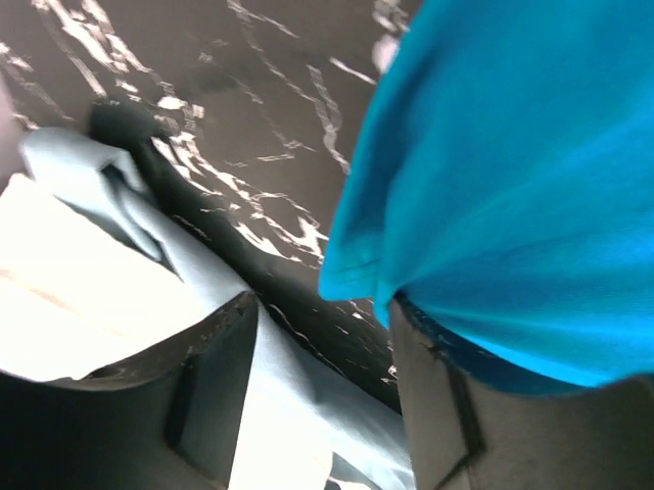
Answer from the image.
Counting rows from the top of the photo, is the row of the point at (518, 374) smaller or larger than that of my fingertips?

larger

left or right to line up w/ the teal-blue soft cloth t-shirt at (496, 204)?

right

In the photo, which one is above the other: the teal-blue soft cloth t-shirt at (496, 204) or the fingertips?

the teal-blue soft cloth t-shirt at (496, 204)

